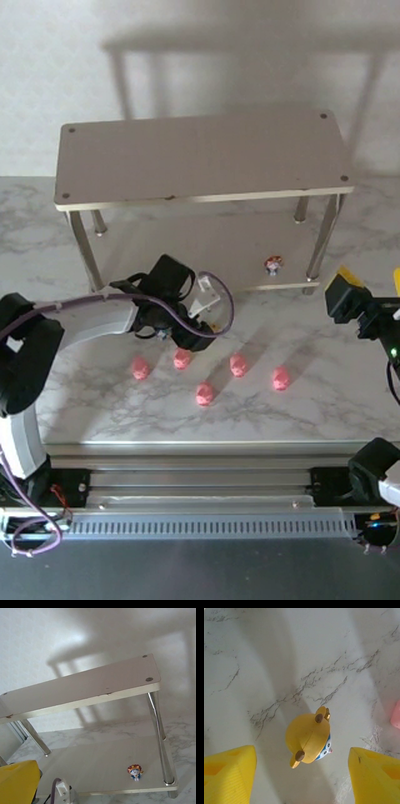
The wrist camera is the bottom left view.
[request] In 3D, how far are the fingertips from the red figurine at pixel 135,771?
[reply] About 36.4 cm
